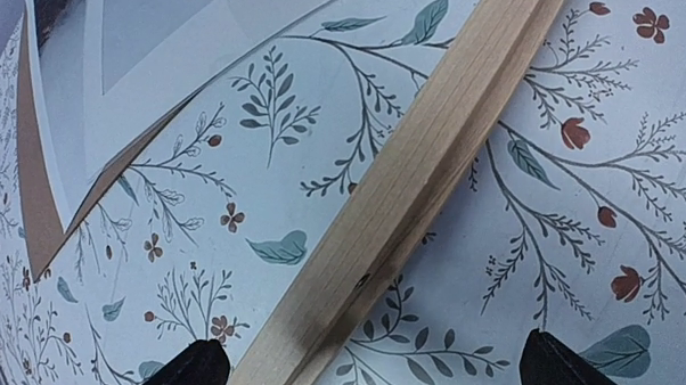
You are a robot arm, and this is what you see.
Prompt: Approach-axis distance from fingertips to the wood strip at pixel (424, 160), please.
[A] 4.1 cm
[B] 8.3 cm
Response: A

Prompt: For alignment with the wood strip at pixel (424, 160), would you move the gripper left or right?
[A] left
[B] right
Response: B

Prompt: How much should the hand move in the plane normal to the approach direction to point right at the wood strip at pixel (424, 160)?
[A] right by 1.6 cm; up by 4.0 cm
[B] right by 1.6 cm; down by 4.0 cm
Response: A

